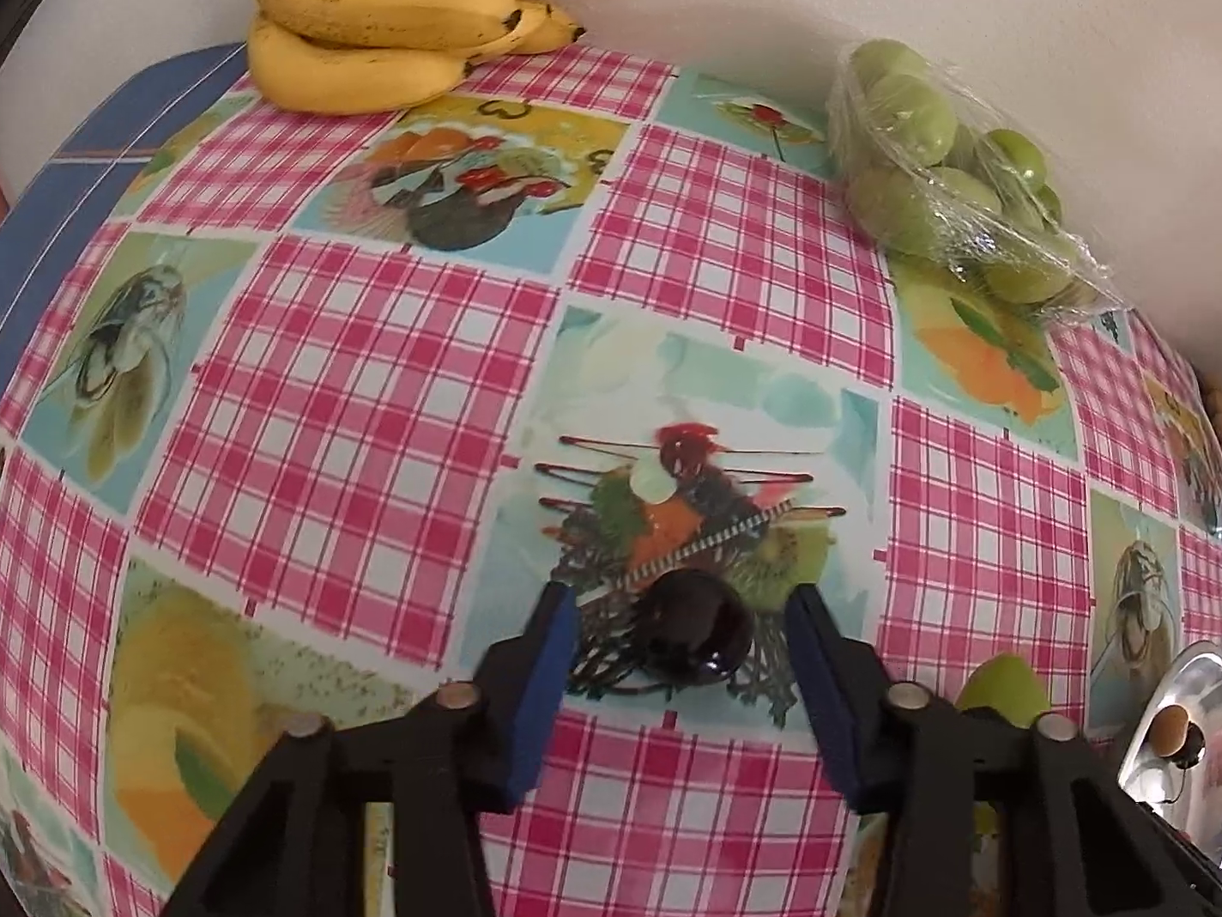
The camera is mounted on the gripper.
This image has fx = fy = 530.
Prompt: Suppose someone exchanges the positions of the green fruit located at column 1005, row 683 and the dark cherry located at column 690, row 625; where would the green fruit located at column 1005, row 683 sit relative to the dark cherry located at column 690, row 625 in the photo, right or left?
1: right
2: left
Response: 2

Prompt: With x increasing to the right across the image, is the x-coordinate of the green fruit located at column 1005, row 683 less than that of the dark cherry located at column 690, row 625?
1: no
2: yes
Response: 1

